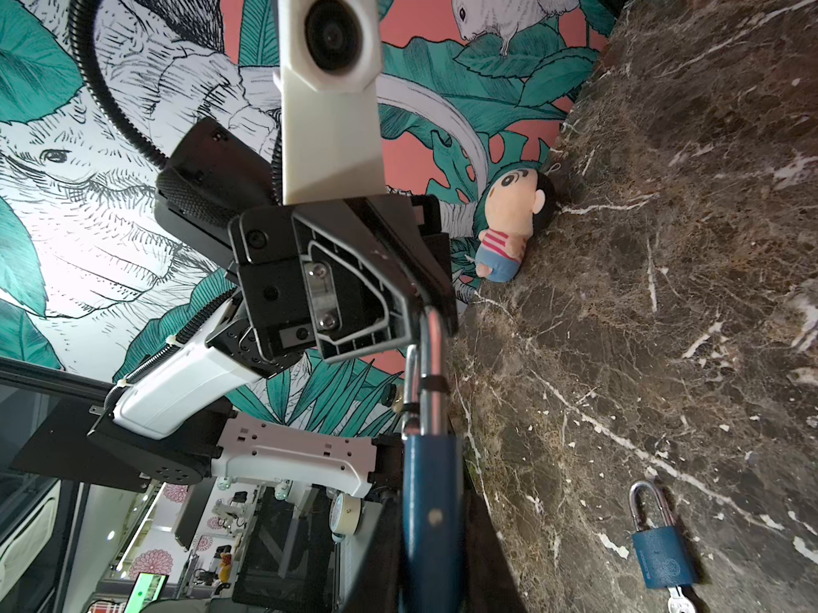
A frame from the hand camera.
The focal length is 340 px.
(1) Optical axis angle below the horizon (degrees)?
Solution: 17
